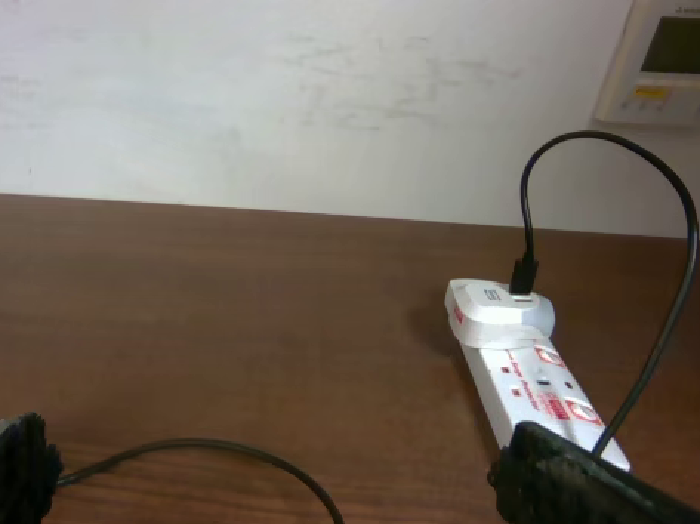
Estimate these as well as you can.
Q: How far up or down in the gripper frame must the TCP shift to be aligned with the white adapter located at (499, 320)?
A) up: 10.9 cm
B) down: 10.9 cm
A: B
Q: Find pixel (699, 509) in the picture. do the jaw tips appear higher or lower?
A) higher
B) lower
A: A
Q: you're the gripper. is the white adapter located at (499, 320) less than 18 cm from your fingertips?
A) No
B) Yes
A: A
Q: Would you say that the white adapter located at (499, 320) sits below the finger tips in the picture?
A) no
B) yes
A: A
